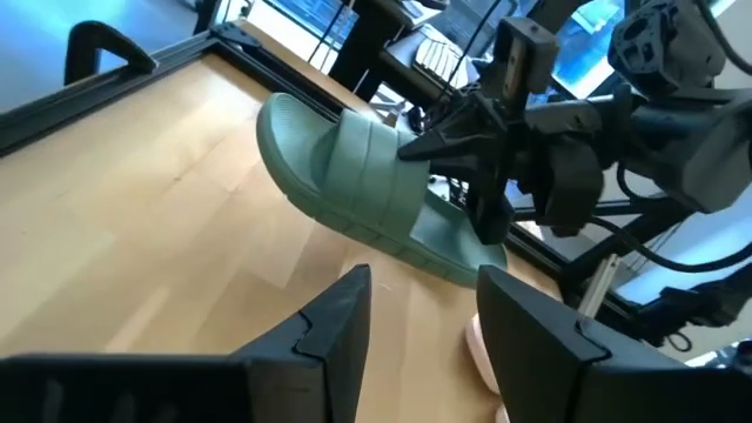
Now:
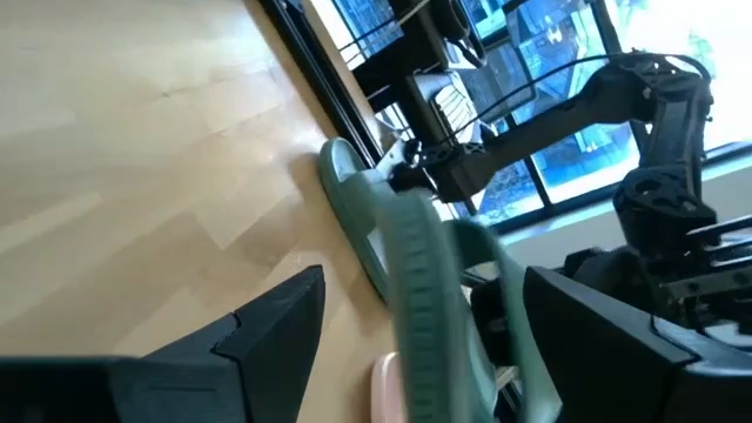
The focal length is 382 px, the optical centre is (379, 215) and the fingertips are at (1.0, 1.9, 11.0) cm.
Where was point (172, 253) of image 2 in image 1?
[244, 309]
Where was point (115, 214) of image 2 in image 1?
[184, 297]
